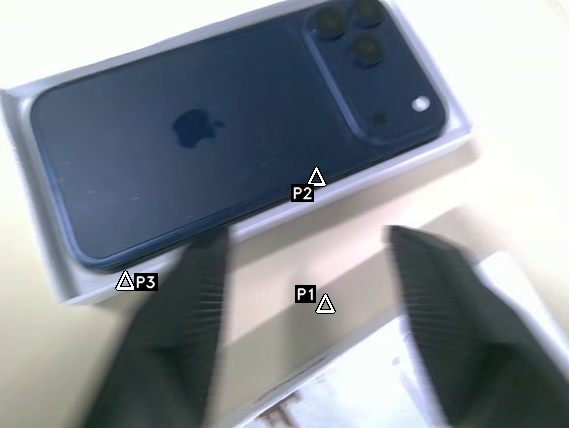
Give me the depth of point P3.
12.5 centimetres
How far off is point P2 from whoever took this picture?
13.7 centimetres
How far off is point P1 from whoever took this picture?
14.2 centimetres
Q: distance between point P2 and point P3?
8.1 centimetres
